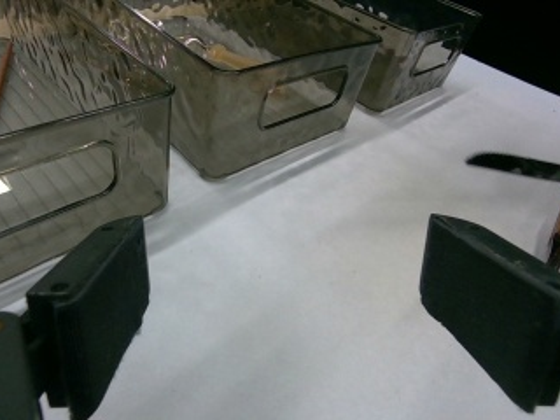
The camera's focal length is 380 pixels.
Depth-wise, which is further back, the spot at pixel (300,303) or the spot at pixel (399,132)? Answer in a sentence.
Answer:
The spot at pixel (399,132) sits farther back.
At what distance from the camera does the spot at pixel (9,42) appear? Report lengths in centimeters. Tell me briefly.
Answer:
Close to 31.7 centimeters.
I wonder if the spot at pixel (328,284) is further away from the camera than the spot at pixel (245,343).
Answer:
Yes
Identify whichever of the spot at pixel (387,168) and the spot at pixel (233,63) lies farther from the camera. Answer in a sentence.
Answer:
The spot at pixel (233,63) is further away.
